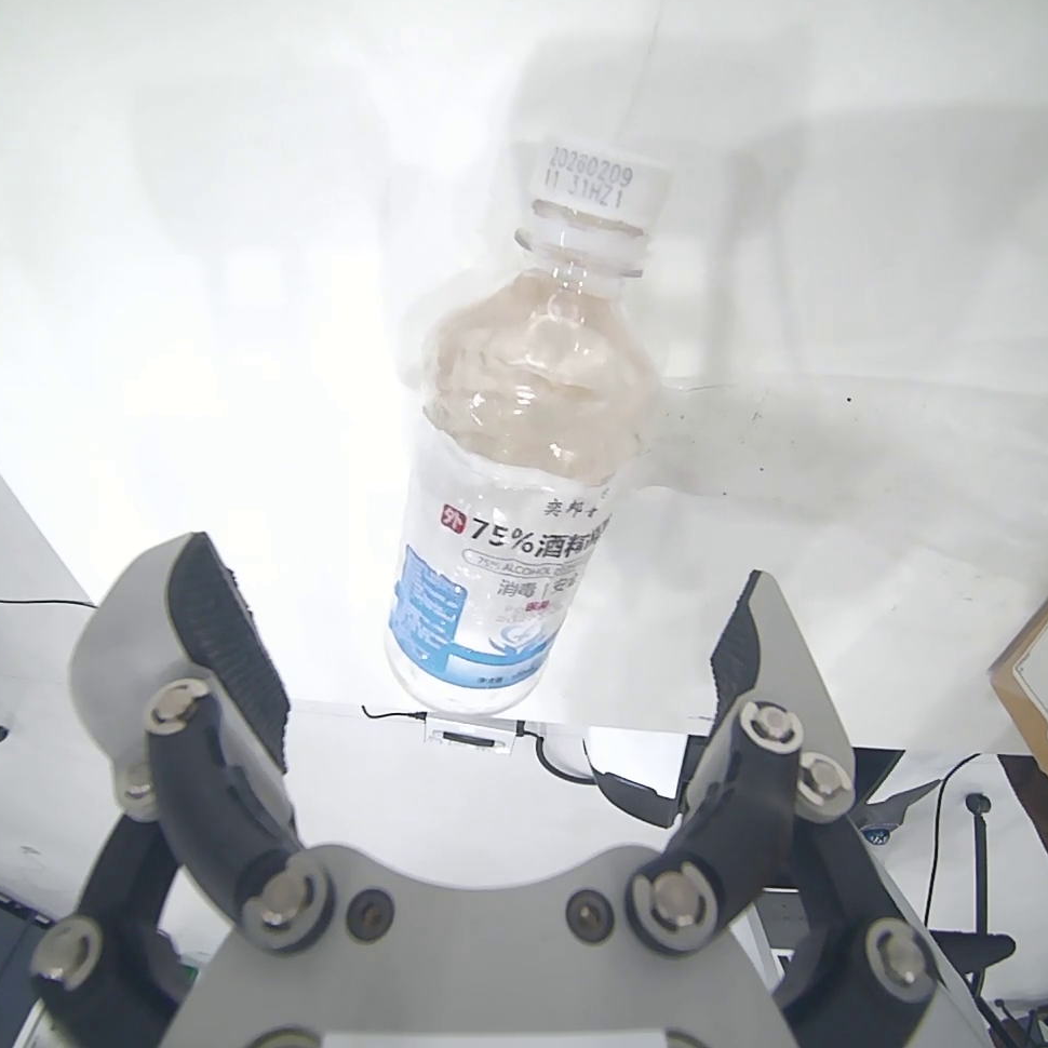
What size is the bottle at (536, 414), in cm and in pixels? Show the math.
Real size ≈ 16.5 cm
Opposite edges: (494, 712), (575, 139)
Apparent size = √((575 − 494)² + (712 − 139)²) = 579 px
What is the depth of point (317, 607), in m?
0.27
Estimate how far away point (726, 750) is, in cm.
8.4
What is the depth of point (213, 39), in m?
0.12
